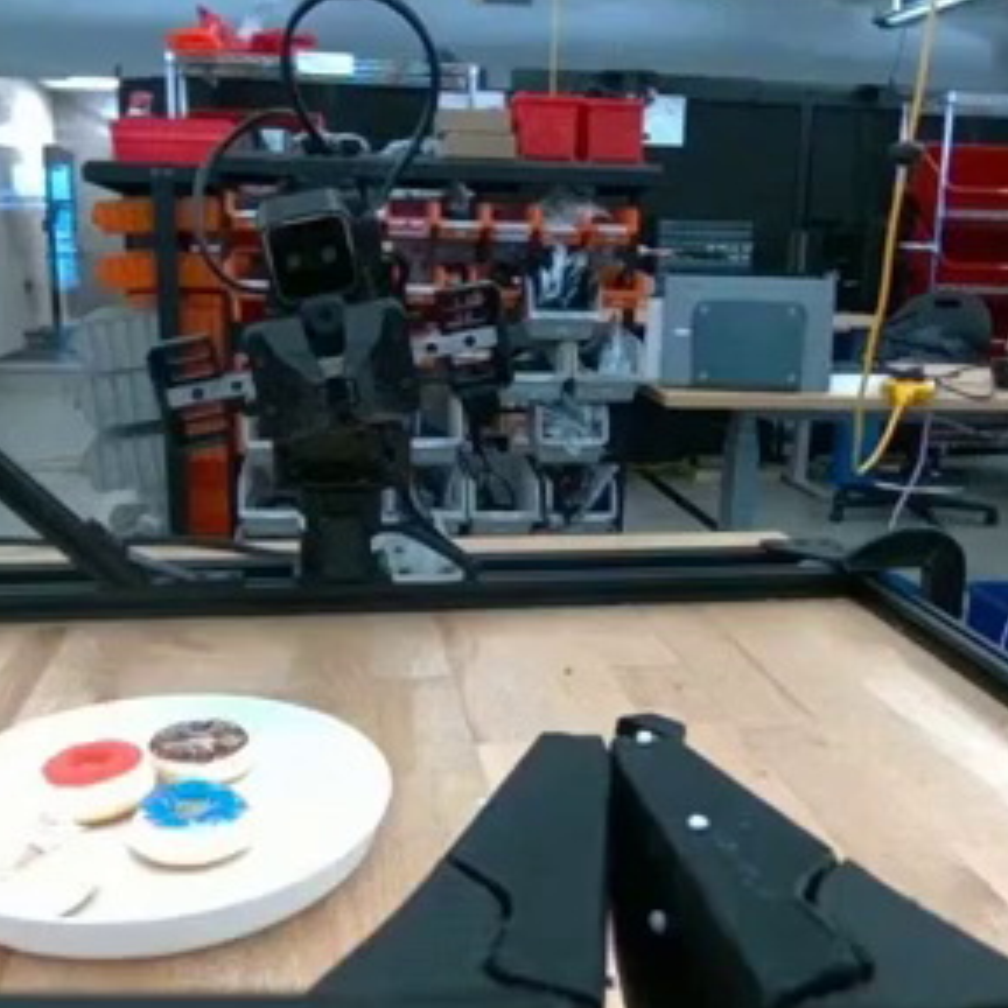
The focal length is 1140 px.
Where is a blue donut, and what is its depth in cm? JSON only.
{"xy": [187, 803], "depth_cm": 47.0}
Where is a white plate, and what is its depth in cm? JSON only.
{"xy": [155, 911], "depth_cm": 40.6}
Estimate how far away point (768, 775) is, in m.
0.55
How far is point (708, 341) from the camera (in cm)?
236.0
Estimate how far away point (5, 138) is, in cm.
475.5
